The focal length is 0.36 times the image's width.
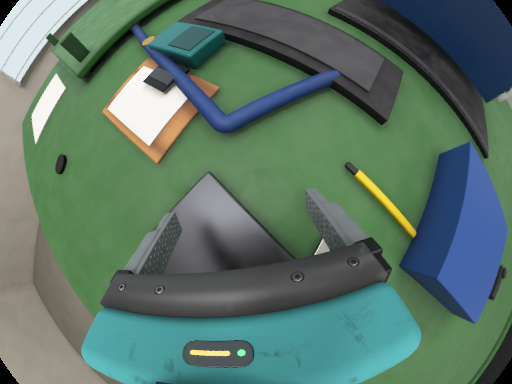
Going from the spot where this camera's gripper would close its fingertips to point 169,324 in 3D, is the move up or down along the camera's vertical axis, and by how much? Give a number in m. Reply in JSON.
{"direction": "down", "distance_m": 0.024}

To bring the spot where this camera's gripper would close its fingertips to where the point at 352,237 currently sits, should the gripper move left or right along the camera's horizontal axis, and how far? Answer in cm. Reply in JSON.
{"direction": "right", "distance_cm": 6.2}

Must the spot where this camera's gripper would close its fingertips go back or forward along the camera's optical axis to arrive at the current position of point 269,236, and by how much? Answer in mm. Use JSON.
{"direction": "forward", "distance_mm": 42}

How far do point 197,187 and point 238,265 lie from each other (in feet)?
0.325

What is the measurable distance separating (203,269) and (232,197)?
0.090 metres

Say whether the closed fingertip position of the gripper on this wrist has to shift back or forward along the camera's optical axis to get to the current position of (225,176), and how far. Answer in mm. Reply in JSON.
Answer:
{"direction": "forward", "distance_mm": 68}

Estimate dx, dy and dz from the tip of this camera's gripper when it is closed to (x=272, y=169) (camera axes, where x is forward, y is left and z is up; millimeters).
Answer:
(67, -33, 43)

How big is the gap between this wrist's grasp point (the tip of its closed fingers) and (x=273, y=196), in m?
0.073

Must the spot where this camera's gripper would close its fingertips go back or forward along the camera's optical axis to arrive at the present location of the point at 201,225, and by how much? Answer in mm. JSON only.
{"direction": "forward", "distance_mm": 46}

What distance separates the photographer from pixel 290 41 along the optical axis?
0.715 ft

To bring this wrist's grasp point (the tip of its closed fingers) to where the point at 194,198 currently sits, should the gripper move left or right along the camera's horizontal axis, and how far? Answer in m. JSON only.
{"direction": "left", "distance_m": 0.057}

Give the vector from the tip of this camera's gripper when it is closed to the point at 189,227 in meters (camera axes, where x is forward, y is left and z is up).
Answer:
(0.046, 0.062, -0.024)

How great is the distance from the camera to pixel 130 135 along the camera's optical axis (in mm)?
227

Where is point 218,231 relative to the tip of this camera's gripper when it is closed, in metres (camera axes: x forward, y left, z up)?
(0.045, 0.028, -0.027)

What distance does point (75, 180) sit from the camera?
0.757 ft

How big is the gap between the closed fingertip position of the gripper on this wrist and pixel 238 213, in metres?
0.047

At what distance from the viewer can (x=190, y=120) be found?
0.743 feet

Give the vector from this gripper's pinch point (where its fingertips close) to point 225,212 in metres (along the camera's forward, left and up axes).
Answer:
(0.047, 0.020, -0.006)

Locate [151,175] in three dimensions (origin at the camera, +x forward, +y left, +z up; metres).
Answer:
(0.224, 0.143, 0.023)

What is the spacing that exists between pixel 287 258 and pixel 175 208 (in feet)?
0.458
